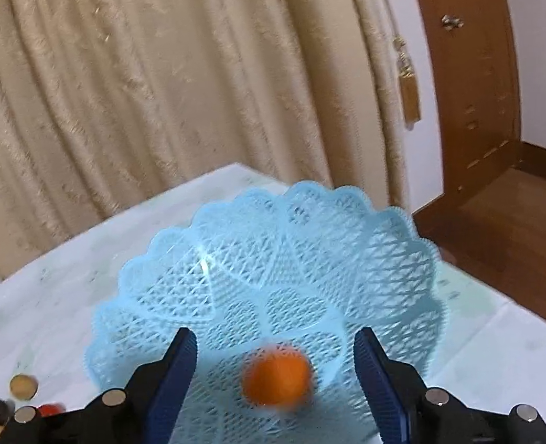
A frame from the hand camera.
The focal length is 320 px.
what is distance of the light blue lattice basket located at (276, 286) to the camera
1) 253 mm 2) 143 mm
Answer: 1
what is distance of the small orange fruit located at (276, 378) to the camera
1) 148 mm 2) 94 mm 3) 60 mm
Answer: 1
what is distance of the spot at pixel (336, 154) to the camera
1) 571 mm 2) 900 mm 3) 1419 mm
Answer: 2
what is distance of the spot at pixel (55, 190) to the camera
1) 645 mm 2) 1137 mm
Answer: 1
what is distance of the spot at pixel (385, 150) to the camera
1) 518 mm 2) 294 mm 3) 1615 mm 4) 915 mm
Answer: 4
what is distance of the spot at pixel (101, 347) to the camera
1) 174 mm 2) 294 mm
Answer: 1
